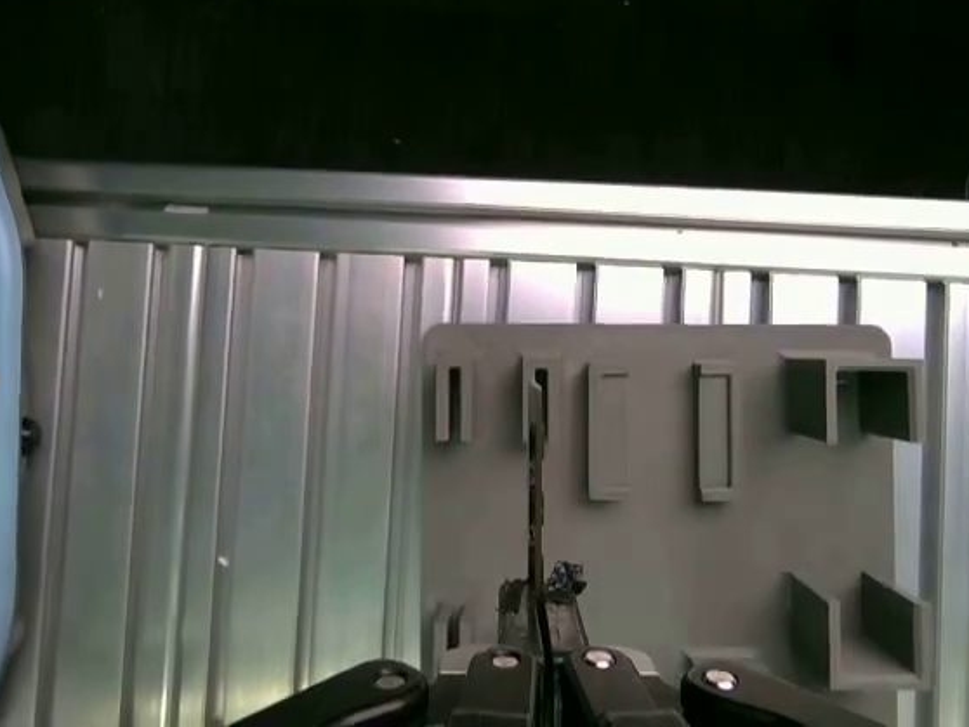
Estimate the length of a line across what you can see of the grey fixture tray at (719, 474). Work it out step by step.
Real size ≈ 20.5 cm
Edge pixels: (424, 522), (893, 524)
Size in the image = √((893 - 424)² + (524 - 522)²) = 469 px
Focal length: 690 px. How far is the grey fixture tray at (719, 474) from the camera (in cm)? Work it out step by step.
Distance from the camera = focal length × real size / size in the image = 690 × 20.5 / 469 = 30.2 cm
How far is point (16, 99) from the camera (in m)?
1.114
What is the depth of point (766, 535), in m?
0.299
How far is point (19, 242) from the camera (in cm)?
29.1
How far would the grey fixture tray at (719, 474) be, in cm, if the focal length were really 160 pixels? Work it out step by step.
Distance from the camera = focal length × real size / size in the image = 160 × 20.5 / 469 = 7.0 cm
